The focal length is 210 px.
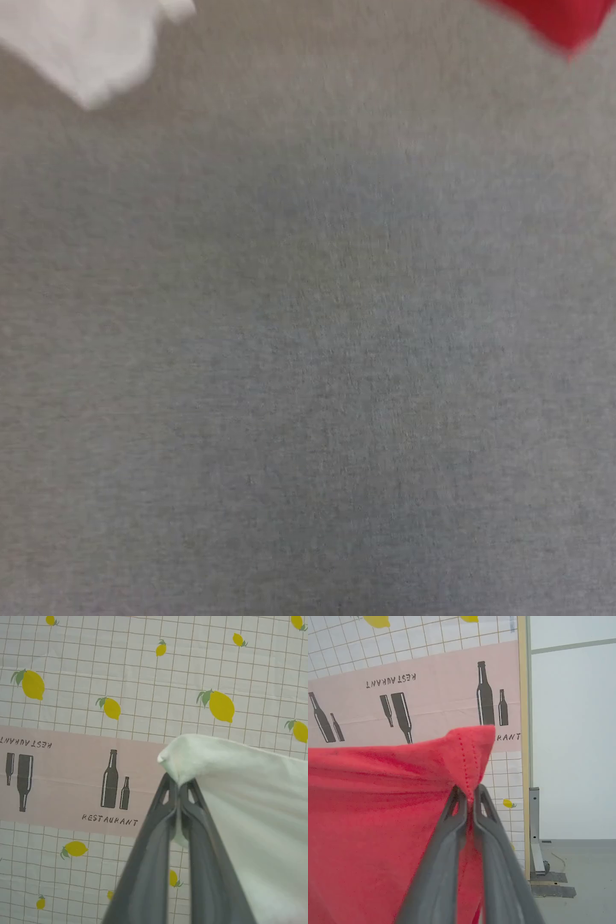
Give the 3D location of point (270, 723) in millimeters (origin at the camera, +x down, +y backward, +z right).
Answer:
(-100, -426, 251)

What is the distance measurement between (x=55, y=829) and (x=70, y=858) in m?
0.07

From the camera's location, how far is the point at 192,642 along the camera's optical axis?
43.1cm

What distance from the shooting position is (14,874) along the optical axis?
486 millimetres

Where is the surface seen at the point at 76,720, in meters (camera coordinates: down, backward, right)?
(-0.107, -0.457, -0.166)

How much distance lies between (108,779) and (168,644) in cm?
31.9

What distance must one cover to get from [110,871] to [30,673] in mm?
469

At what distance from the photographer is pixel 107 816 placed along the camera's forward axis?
461mm

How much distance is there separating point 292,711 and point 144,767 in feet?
1.11

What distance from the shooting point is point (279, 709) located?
0.42 m

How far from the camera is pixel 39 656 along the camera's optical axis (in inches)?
18.10

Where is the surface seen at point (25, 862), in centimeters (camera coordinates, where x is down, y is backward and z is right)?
(20.6, -48.3, -28.5)

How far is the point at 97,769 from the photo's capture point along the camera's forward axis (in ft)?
1.50

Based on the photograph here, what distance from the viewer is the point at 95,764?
457mm

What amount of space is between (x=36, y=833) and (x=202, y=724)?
434 millimetres

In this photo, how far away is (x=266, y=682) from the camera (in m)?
0.42

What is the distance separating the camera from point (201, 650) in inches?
16.95

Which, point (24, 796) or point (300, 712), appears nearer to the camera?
point (300, 712)

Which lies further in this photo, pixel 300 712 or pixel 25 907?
pixel 25 907

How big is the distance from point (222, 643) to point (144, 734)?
0.26 meters
